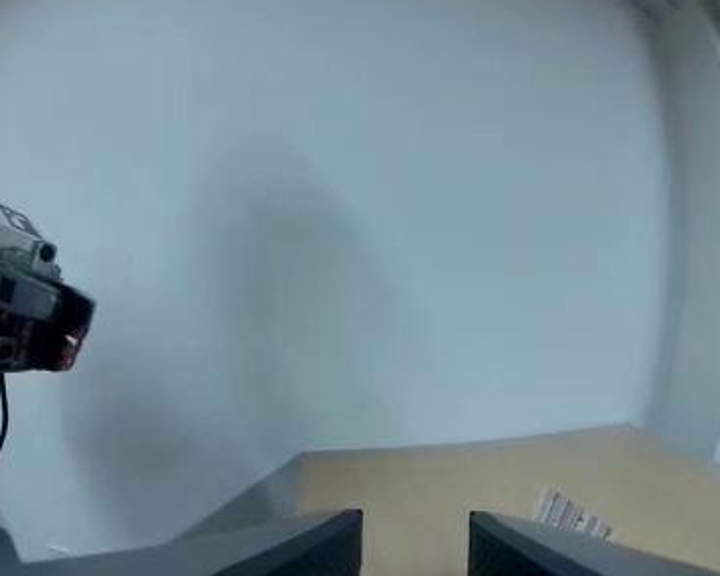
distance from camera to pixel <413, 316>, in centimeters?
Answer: 59.0 centimeters
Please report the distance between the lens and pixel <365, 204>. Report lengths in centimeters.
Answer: 59.6 centimeters
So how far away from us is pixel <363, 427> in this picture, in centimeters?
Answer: 56.2 centimeters
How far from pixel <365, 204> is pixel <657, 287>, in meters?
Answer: 0.930 meters
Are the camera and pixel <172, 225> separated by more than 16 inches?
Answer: yes
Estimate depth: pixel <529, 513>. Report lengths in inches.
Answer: 12.8 inches
